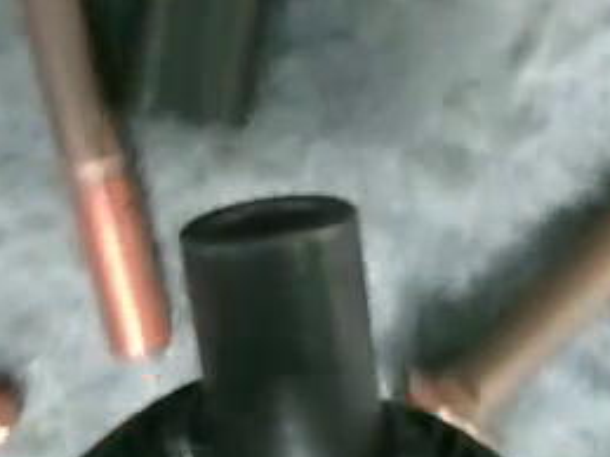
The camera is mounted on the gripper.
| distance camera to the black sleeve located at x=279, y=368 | 104 millimeters |
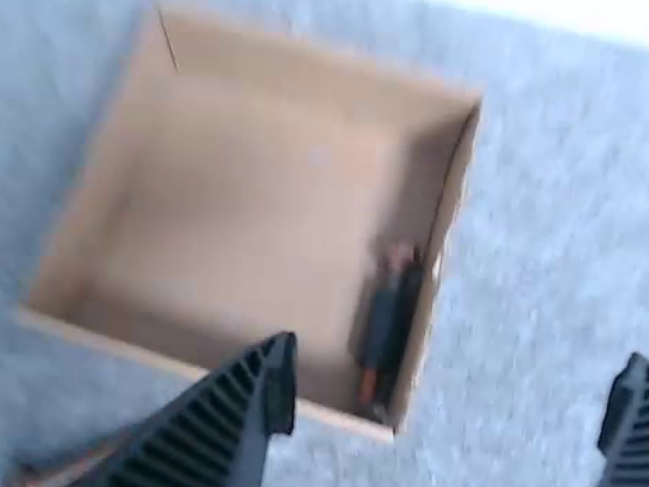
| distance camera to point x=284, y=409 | 116 millimeters |
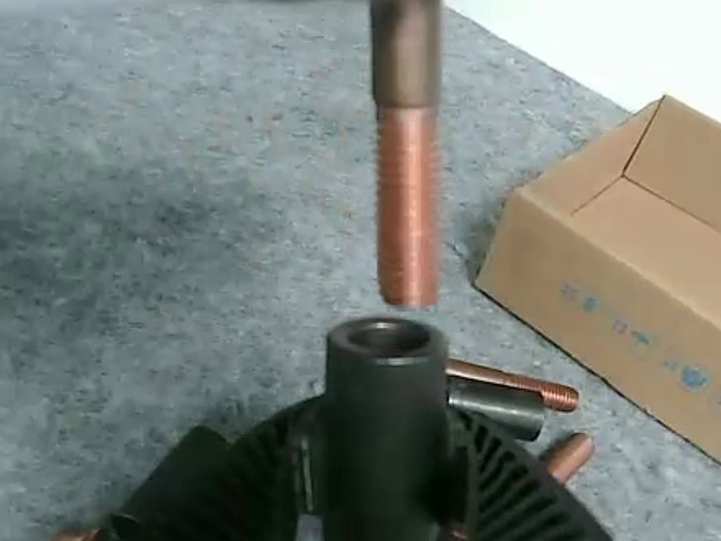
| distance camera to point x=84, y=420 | 230 millimeters |
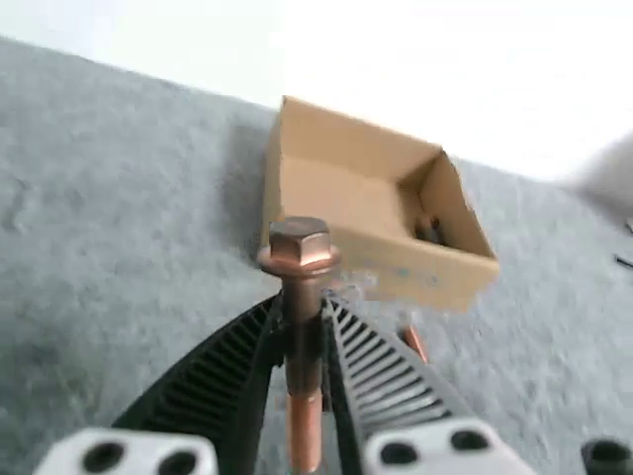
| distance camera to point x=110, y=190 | 299 millimeters |
